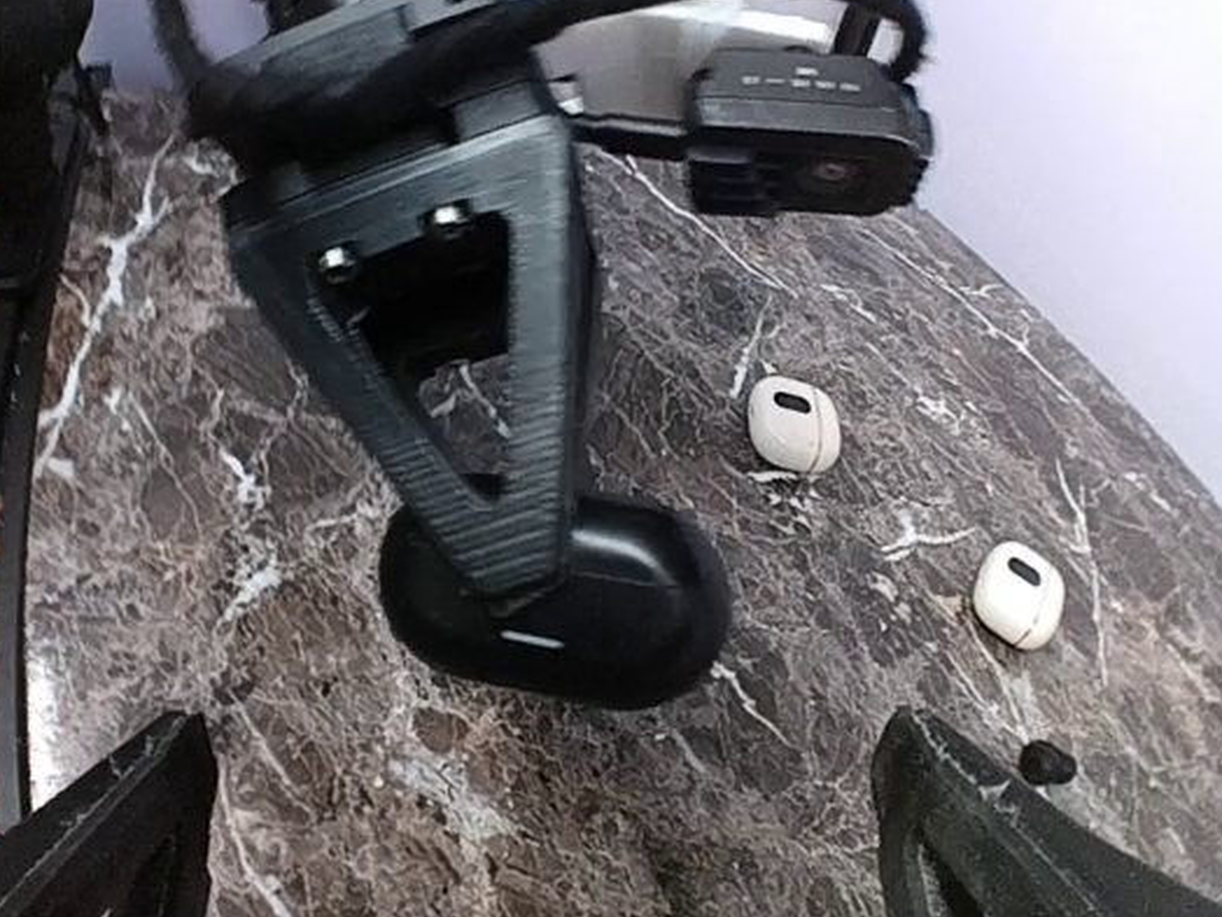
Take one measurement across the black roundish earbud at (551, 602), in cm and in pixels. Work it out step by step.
Real size ≈ 6.1 cm
Edges: (383, 602), (728, 602)
Size in the image = 728 - 383 = 345 px
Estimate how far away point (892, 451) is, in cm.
39.2
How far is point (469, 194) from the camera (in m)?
0.134
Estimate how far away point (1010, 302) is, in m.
0.588
